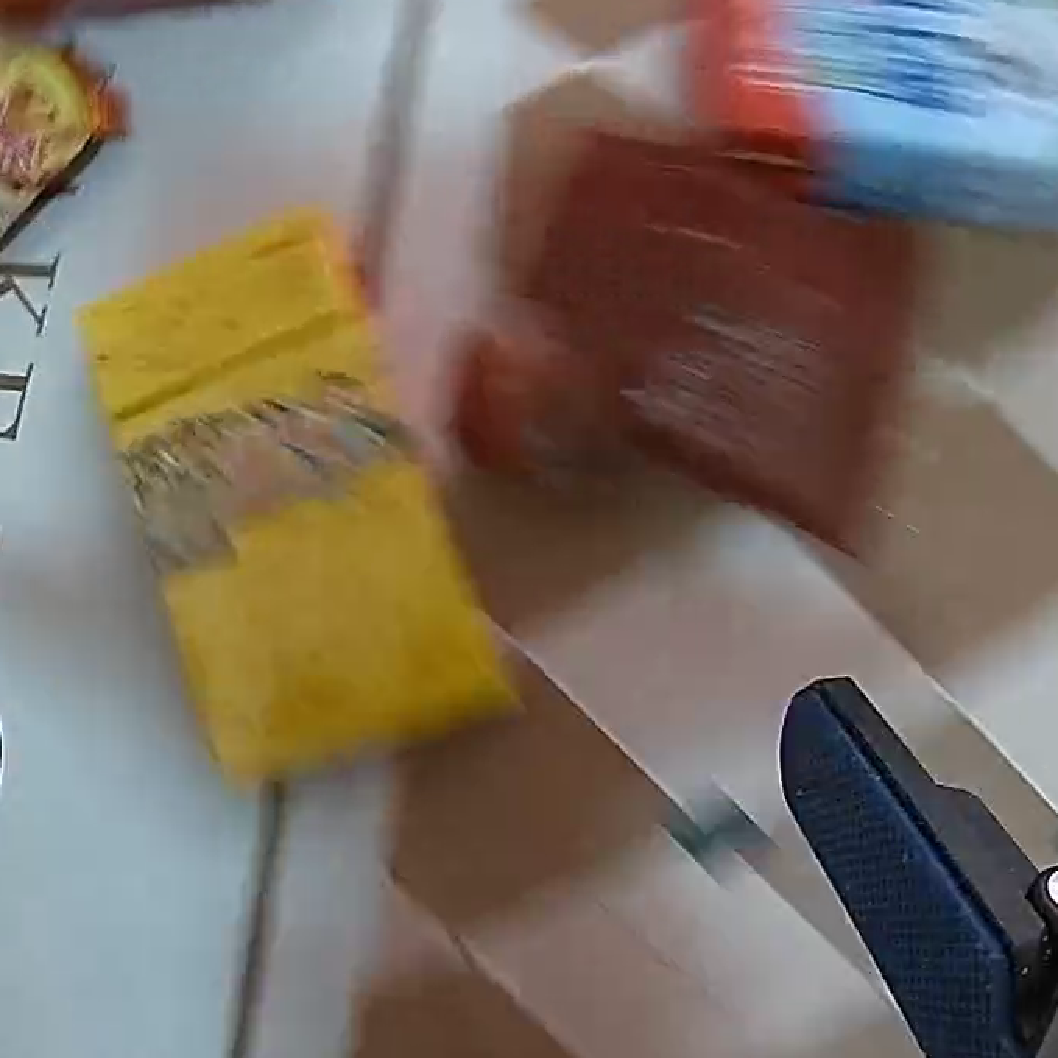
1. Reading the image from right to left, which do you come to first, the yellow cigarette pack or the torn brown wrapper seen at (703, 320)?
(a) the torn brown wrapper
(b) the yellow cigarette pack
a
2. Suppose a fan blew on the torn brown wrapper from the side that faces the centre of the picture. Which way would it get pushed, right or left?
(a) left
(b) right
b
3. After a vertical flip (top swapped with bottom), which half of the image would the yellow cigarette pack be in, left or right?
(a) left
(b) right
a
